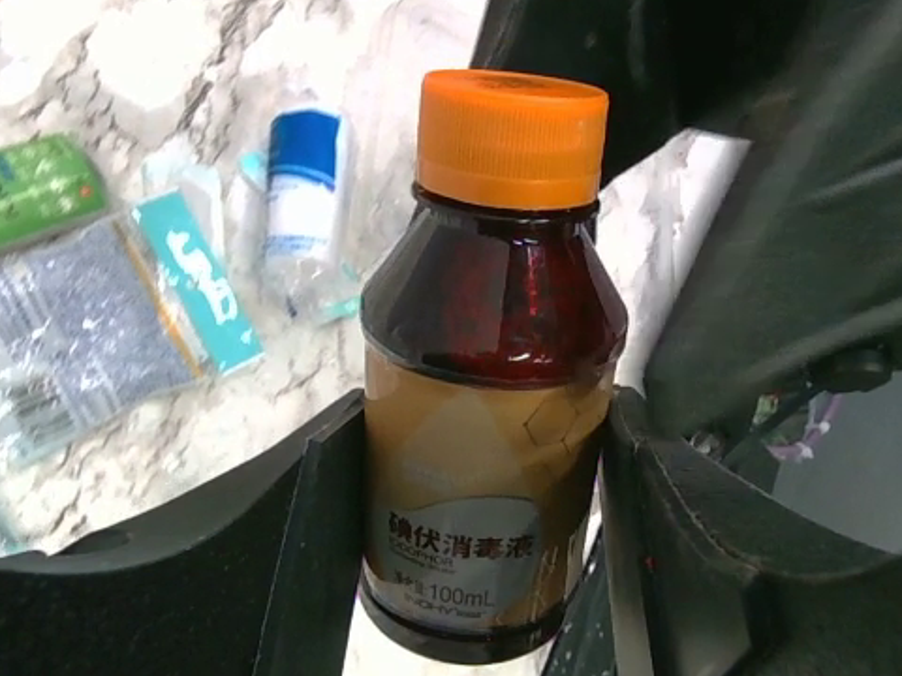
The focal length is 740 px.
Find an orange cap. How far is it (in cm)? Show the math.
Location: (508, 141)
Edges: (420, 131), (601, 150)
Size in the image = √((601 − 420)² + (150 − 131)²) = 182 px
Actual size ≈ 2.6 cm
Depth = focal length × actual size / size in the image = 740 × 2.6 / 182 = 10.6 cm
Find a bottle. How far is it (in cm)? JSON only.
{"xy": [491, 310], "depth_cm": 10.6}
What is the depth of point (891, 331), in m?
0.403
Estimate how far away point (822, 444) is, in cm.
57.8
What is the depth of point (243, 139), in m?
0.344
